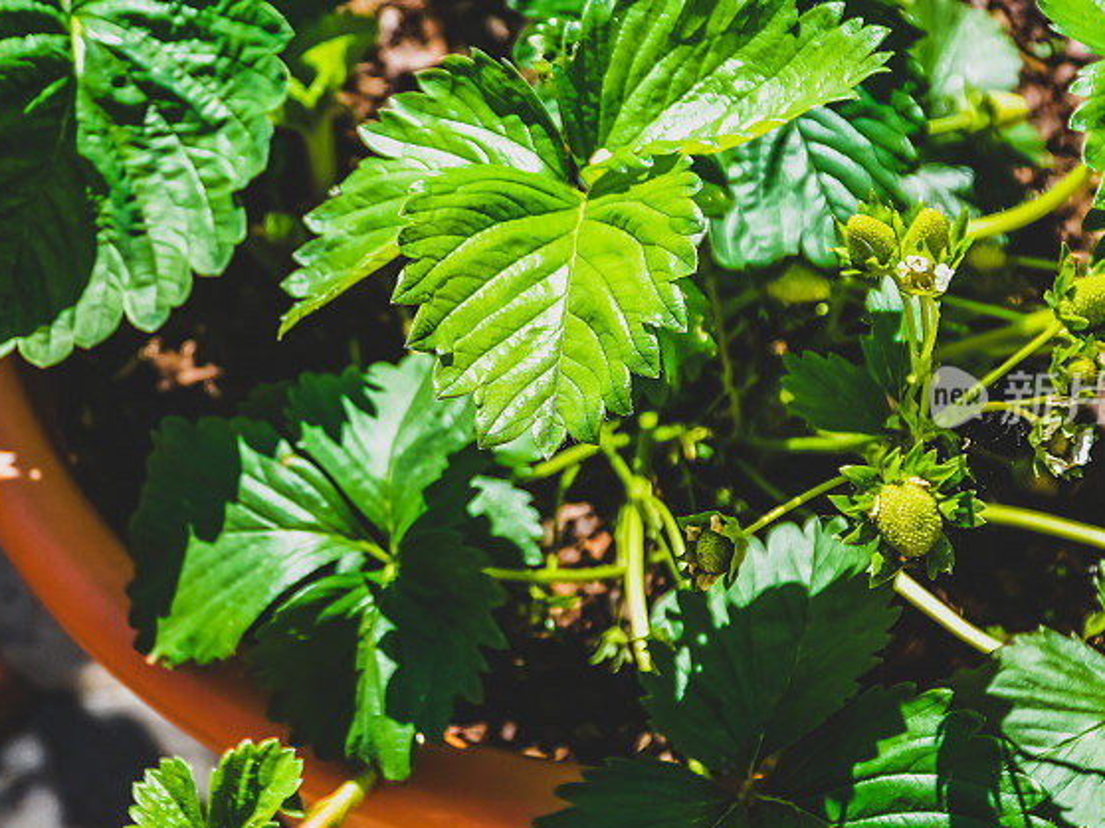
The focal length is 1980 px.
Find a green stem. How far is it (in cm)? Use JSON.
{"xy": [634, 581], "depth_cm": 44.9}
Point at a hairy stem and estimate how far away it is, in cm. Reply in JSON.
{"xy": [1054, 525], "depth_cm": 45.8}
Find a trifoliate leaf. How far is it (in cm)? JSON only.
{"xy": [72, 129], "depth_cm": 42.6}
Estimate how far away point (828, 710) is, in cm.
40.9
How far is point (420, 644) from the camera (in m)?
0.428
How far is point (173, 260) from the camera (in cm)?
42.5
